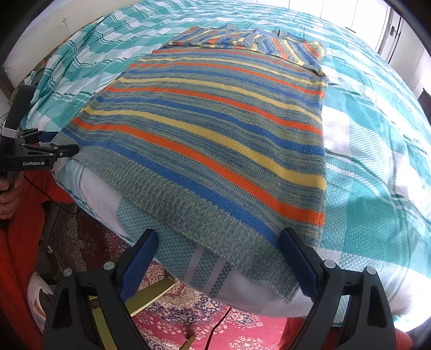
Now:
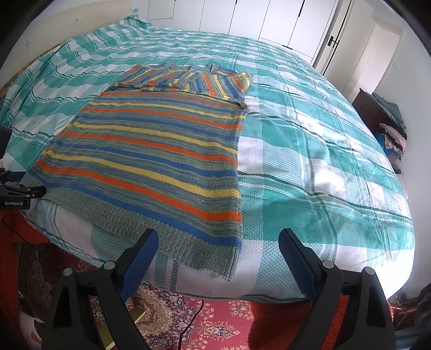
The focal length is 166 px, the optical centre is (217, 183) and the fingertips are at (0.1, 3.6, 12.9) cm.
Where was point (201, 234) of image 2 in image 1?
[269, 234]
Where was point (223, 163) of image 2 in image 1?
[307, 135]
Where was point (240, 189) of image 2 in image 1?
[326, 173]
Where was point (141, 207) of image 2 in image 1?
[194, 181]
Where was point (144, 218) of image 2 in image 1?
[196, 198]
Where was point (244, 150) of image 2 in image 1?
[328, 122]
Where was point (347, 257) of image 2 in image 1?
[409, 285]
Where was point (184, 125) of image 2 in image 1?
[255, 81]
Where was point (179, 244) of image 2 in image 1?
[240, 244]
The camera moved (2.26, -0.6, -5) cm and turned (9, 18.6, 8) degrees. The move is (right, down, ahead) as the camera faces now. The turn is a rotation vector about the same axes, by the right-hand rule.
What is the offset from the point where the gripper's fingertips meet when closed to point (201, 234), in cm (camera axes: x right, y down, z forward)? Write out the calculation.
Match in image 1: (269, 234)
Lens distortion: too large to triangulate
Depth by eye ≈ 14.5 cm
Right of the camera ≈ -1.5 cm
Down from the camera ≈ 4.6 cm
From the fingertips = (right, down, depth) − fingertips = (-1.5, 4.6, 14.5) − (0.1, 3.6, 12.9) = (-1.6, 1.0, 1.6) cm
Is that point where the fingertips would close? maybe
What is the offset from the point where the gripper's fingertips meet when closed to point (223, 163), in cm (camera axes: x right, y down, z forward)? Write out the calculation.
Match in image 1: (307, 135)
Lens distortion: too large to triangulate
Depth by eye ≈ 20.5 cm
Right of the camera ≈ 0.6 cm
Down from the camera ≈ -2.4 cm
From the fingertips = (right, down, depth) − fingertips = (0.6, -2.4, 20.5) − (0.1, 3.6, 12.9) = (0.5, -6.0, 7.6) cm
Is that point where the fingertips would close? no
